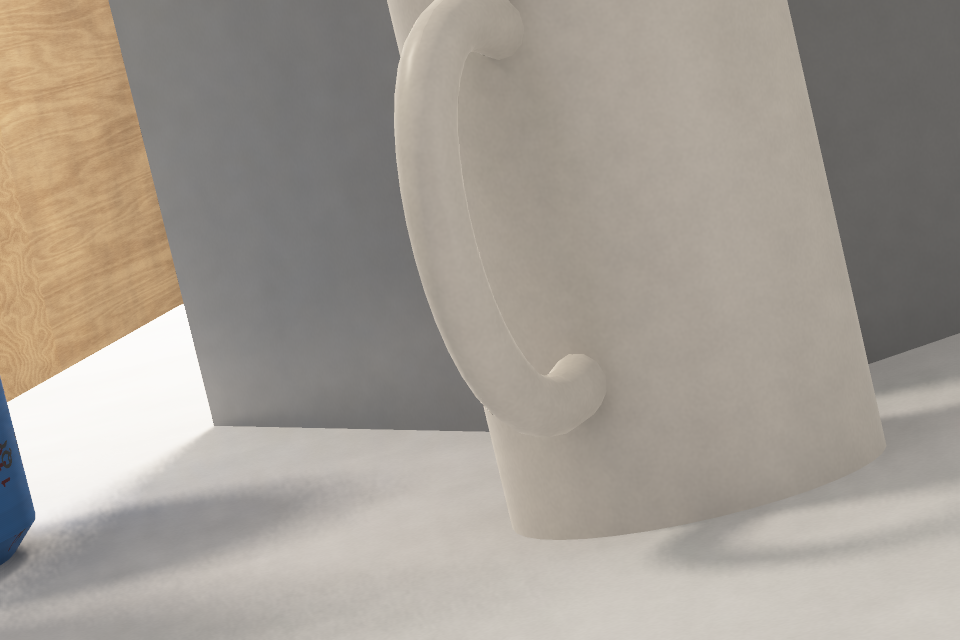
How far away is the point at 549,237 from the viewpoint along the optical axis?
0.506 meters

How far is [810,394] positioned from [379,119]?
0.177 meters

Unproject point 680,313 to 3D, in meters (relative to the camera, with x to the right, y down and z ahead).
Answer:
(0.033, -0.001, 0.504)

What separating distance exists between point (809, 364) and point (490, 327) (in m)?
0.063

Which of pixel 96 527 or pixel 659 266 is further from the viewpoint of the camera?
pixel 96 527

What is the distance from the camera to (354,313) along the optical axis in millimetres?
694

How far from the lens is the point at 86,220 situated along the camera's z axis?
9.151ft

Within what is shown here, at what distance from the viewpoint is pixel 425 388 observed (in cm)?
67.6

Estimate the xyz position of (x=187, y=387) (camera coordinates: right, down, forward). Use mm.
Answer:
(-83, 19, 869)

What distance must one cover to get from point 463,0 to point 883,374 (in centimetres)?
16.0

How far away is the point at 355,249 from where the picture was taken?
686 millimetres

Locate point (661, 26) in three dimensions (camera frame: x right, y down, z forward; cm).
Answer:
(2.9, -4.8, 50.0)

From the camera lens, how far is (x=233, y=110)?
0.719m

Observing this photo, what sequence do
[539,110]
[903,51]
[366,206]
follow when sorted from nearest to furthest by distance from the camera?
[539,110], [903,51], [366,206]

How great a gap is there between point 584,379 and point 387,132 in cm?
17.0

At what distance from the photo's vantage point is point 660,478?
0.507m

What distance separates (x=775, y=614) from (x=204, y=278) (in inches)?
13.67

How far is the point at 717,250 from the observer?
0.504 m

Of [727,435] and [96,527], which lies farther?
[96,527]

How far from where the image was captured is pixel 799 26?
0.620 meters

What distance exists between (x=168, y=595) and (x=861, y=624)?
178 mm

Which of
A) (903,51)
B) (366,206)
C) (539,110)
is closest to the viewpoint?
(539,110)
